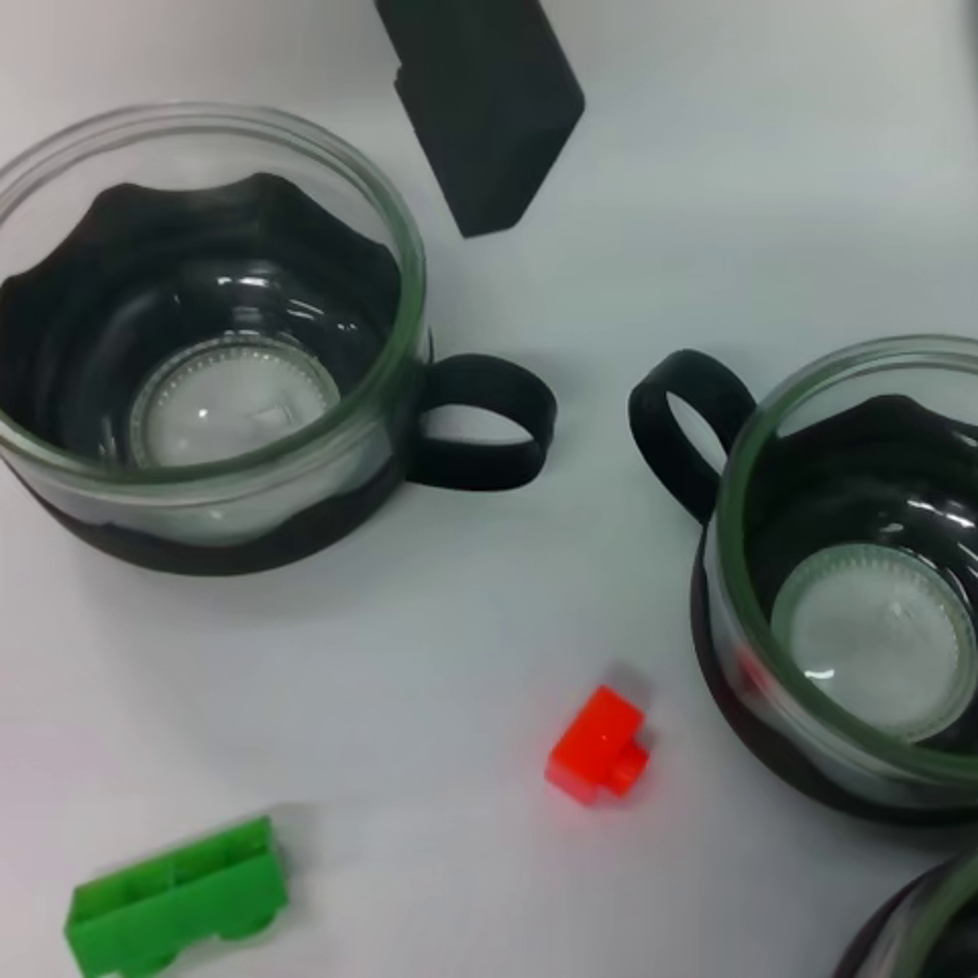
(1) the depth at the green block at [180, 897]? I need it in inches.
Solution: 7.5 in from the camera.
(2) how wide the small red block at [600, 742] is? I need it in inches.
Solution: Somewhere near 0.6 in.
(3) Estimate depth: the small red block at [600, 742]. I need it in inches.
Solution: Around 8.1 in.
